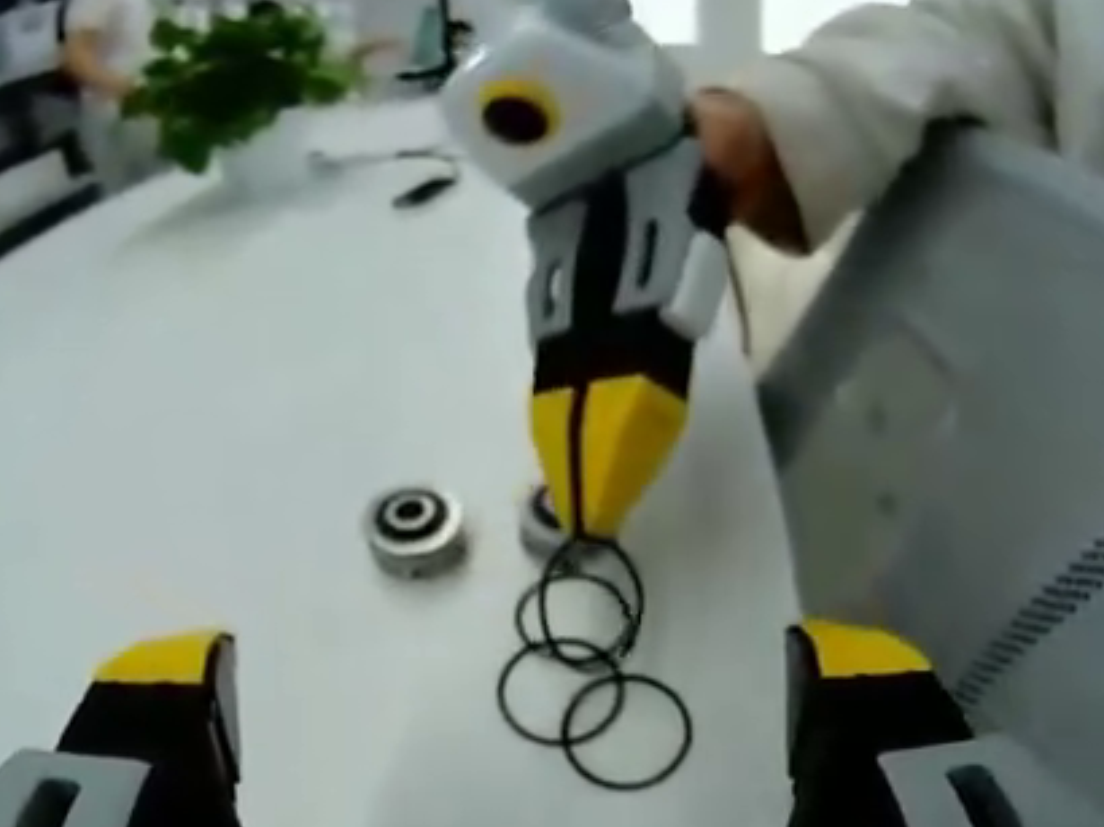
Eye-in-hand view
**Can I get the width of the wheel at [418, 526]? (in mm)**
41 mm.

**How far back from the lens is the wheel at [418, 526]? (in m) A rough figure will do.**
0.22 m.

